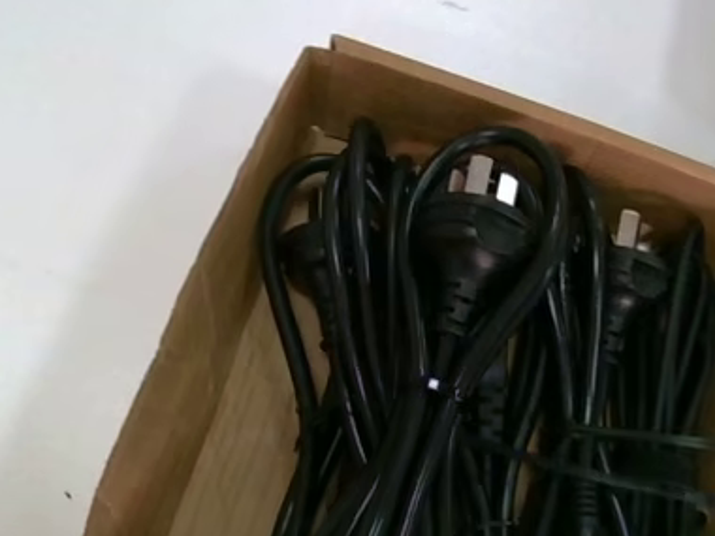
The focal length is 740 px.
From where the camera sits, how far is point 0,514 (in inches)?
9.75

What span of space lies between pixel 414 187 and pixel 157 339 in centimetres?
10.8

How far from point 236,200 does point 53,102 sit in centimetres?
11.1

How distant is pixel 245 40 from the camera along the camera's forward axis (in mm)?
323

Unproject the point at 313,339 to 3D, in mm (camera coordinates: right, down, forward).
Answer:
(-15, 26, 263)

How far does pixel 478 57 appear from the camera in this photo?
33.2cm

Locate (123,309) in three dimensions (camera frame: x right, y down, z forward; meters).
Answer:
(-0.085, 0.016, 0.277)

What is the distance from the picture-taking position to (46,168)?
29.4 centimetres

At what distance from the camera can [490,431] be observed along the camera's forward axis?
0.796ft

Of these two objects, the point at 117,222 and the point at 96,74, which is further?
the point at 96,74

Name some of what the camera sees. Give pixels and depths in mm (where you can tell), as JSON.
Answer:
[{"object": "carton wall", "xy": [175, 433], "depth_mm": 234}, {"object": "cords", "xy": [437, 489]}]

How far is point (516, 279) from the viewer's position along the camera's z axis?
23.9 cm

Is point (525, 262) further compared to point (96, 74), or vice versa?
point (96, 74)

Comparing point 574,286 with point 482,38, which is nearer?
point 574,286

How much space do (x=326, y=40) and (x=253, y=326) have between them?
0.432 ft

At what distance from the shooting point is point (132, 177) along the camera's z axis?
0.296m

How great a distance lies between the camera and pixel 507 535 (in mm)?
232

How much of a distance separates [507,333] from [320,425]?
6.8cm
